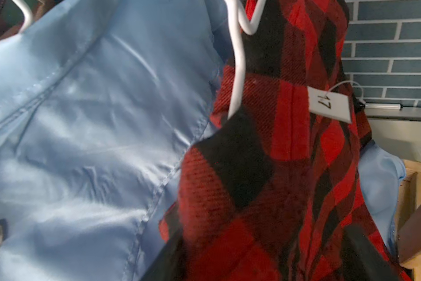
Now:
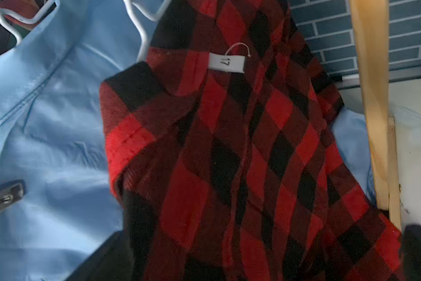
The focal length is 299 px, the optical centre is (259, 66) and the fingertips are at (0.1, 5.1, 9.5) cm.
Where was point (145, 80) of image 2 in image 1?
[259, 150]
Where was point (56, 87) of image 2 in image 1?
[70, 91]
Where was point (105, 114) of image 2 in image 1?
[195, 213]
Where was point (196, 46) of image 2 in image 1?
[288, 74]
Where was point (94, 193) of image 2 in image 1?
[98, 236]
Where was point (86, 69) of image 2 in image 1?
[111, 69]
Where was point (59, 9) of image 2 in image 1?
out of view
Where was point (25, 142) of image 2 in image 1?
[16, 167]
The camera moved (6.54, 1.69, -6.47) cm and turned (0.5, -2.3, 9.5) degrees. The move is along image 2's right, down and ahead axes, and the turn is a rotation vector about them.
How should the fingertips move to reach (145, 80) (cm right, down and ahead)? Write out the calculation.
Same point in image 1: (259, 150)
Lens distortion: small
Without the rotation = (259, 150) rotated by (-0.5, 2.3, -9.5) degrees = (285, 151)
Parallax in x = 285 - 145 = 140 px
Pixels from centre = 285 - 259 = 26 px
Depth = (focal length * move right - pixels from centre * move ahead) / parallax = (299 * 6.54 - 26 * (-6.47)) / 140 = (1955.46 - (-168.22)) / 140 = 2123.68 / 140 = 15.2 cm
Right of the camera = (x - centre x) * depth / focal length = (145 - 259) * 15.2 / 299 = -5.8 cm
Down from the camera = (y - centre y) * depth / focal length = (80 - 66) * 15.2 / 299 = 0.7 cm
From the fingertips = (right, down, depth) - fingertips = (-5.8, 0.7, 15.2) - (0.1, 5.1, 9.5) = (-5.9, -4.4, 5.7) cm
Between the fingers? no
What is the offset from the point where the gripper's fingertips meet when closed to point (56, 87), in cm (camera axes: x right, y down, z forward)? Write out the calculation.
Same point in image 1: (70, 91)
Lens distortion: small
Without the rotation = (70, 91) rotated by (-0.5, 2.3, -9.5) degrees = (93, 122)
Parallax in x = 93 - 56 = 37 px
Pixels from centre = 93 - 259 = -166 px
Depth = (focal length * move right - pixels from centre * move ahead) / parallax = (299 * 6.54 - (-166) * (-6.47)) / 37 = (1955.46 - 1074.02) / 37 = 881.44 / 37 = 23.8 cm
Right of the camera ~ -16.2 cm
Down from the camera ~ 1.5 cm
From the fingertips = (right, down, depth) - fingertips = (-16.2, 1.5, 23.8) - (0.1, 5.1, 9.5) = (-16.3, -3.6, 14.3) cm
Between the fingers? no
